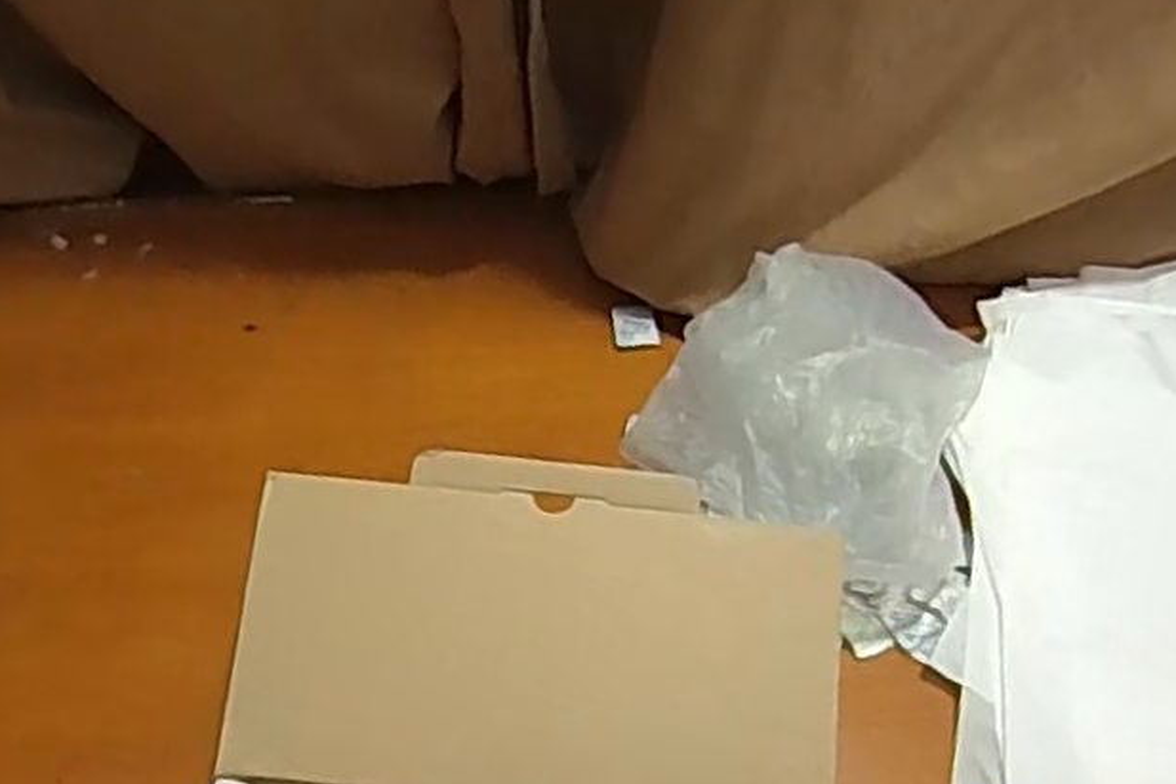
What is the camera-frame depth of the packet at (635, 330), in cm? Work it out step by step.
Edges: (611, 329), (659, 329)
Physical span across the line of sight ~ 3.3 cm
Span in pixels = 659 - 611 = 48 px
Focal length ~ 1180 px
Depth = focal length * physical span / span in pixels = 1180 * 3.3 / 48 = 81.1 cm
